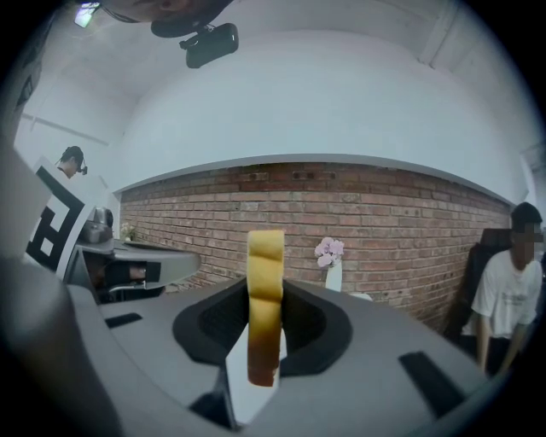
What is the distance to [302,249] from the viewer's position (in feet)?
2.080

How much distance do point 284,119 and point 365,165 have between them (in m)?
0.482

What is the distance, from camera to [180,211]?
834mm

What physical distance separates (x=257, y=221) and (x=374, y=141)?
2.294 feet

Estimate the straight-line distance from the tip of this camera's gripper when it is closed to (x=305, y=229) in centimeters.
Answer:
56.1

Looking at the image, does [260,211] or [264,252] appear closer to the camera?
[264,252]

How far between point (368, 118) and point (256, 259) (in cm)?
78.3

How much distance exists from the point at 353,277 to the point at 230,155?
878mm

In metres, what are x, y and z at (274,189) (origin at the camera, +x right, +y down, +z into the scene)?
(0.022, -0.151, 0.682)

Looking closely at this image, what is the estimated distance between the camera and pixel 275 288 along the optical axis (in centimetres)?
9.6

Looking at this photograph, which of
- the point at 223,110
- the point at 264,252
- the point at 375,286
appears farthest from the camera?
the point at 223,110

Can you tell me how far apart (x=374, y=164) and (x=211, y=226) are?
97.5 cm

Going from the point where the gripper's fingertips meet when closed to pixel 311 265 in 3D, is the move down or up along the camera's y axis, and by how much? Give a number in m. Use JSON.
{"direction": "down", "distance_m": 0.190}

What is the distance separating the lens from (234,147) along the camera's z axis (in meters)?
0.585

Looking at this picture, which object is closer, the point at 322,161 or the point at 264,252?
the point at 264,252

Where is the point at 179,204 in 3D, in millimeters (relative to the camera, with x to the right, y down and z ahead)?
(-670, -95, 840)

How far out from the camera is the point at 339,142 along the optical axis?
1.563 feet

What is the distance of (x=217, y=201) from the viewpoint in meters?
0.759

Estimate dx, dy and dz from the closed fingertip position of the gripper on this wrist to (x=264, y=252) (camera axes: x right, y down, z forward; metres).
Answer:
(0.003, -0.026, -0.008)

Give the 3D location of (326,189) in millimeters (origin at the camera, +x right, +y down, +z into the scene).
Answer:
(286, -144, 620)

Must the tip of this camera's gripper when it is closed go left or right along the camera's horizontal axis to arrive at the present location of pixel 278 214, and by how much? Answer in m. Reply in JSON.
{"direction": "right", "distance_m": 0.050}

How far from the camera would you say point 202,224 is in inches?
30.67

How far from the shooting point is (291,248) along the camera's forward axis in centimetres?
64.7

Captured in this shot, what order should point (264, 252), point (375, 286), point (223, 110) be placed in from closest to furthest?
point (264, 252) < point (375, 286) < point (223, 110)

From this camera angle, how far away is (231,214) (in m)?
0.733

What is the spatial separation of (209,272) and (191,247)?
0.212 meters
